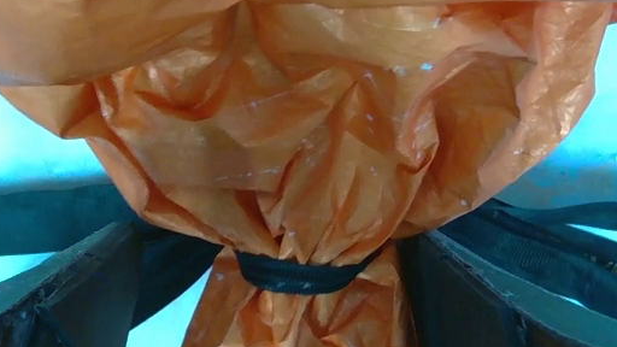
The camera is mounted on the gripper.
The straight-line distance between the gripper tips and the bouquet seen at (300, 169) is 4.5 cm.
